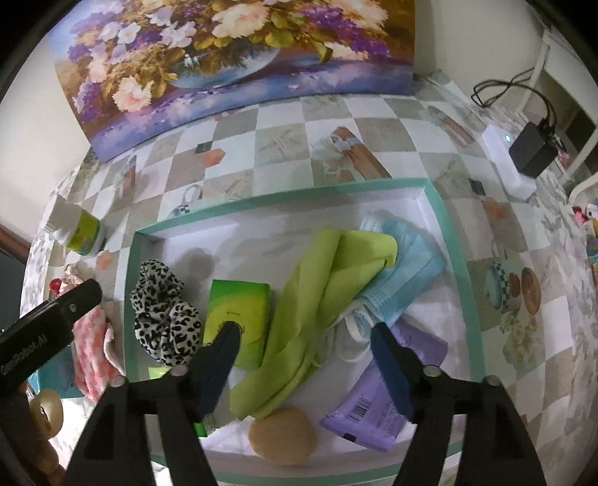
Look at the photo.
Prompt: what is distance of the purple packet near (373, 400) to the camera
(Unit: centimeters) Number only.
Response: 12.9

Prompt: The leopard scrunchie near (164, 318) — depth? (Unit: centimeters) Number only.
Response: 16.2

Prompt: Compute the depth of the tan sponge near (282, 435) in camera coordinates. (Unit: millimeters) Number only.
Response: 135

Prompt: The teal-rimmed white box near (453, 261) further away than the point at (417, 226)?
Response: no

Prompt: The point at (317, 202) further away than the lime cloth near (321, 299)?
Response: yes

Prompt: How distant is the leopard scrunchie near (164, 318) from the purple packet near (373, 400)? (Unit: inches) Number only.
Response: 6.8

